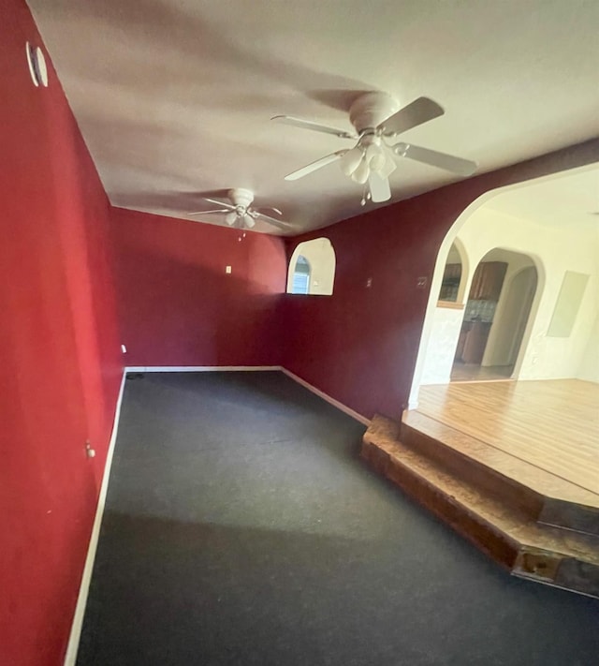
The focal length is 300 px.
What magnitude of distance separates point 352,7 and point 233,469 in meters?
2.66

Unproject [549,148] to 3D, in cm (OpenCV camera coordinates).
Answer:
(155, -114, 183)

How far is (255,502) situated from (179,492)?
54 centimetres

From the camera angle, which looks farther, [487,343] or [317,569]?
[487,343]

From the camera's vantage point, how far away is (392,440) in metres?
2.65

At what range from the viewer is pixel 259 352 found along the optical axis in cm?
528

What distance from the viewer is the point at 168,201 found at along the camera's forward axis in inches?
140

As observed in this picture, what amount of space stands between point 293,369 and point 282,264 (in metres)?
1.85

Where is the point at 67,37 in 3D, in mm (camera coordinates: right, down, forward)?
(-918, -1169, 1170)

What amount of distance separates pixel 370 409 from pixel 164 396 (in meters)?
2.52

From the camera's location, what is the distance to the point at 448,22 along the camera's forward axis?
1.03m

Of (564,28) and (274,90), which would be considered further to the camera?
(274,90)

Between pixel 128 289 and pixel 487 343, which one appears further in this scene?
pixel 487 343

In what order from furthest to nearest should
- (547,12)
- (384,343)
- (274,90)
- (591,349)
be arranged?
(591,349) > (384,343) > (274,90) > (547,12)

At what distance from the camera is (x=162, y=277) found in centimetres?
442

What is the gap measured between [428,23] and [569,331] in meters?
5.49

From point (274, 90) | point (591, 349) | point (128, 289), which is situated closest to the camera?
point (274, 90)

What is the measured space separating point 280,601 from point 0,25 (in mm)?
2290

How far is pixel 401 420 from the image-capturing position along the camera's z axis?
2.78 metres

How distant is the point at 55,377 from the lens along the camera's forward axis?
110 cm

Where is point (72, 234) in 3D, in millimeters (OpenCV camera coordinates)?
(-1157, -501, 1505)

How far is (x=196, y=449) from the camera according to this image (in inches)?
102

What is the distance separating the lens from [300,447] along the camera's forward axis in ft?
9.09
